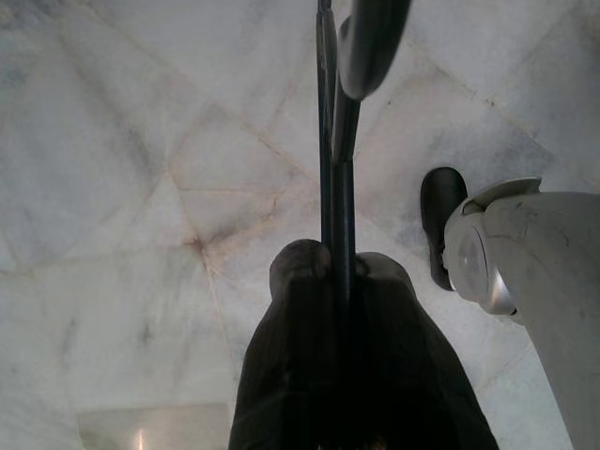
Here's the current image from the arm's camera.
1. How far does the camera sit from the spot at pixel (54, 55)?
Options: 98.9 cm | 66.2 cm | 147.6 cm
66.2 cm
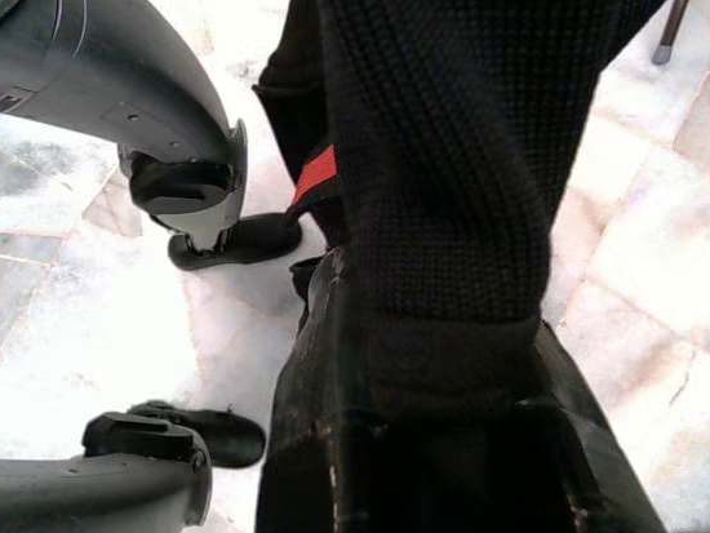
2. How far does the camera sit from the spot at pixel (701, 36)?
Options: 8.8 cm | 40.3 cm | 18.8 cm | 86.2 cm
86.2 cm
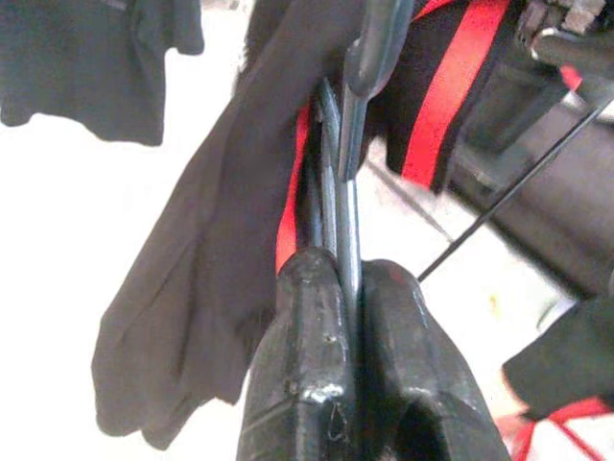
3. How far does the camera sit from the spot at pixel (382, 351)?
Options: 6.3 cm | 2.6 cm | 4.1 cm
6.3 cm
